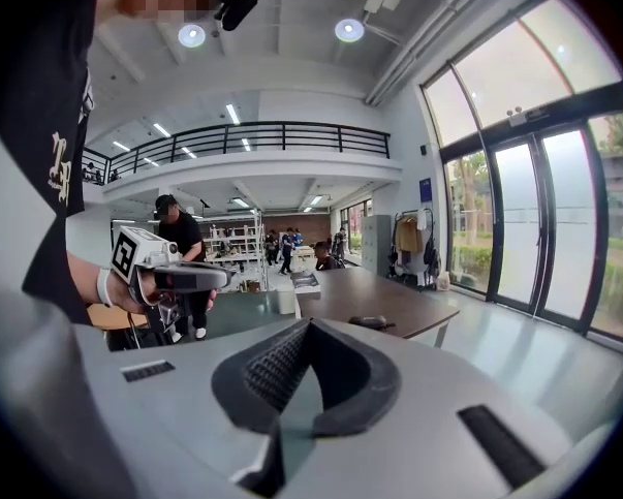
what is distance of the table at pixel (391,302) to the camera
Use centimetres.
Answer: Close to 84.4 cm.
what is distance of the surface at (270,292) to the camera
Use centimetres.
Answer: Close to 321.8 cm.
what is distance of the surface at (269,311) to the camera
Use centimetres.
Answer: Close to 239.5 cm.
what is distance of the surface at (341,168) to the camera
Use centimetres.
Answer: Close to 300.7 cm.
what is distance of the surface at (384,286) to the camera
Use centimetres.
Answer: Close to 109.5 cm.
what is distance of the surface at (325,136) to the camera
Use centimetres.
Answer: Close to 307.9 cm.
